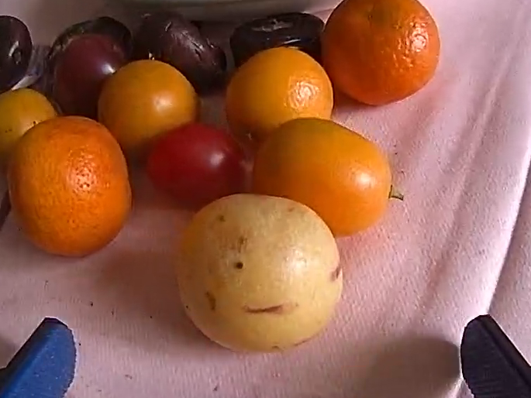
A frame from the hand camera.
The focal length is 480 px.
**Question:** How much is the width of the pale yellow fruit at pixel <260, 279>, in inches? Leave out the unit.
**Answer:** 1.6

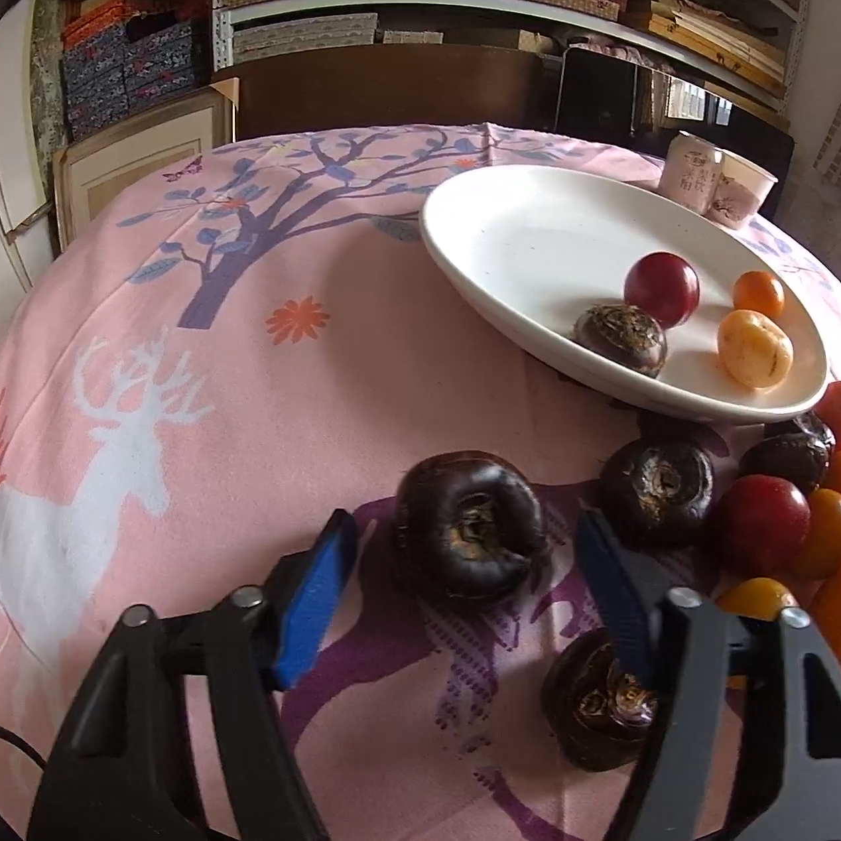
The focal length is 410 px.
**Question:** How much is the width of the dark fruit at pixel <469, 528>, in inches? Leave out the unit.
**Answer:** 1.6

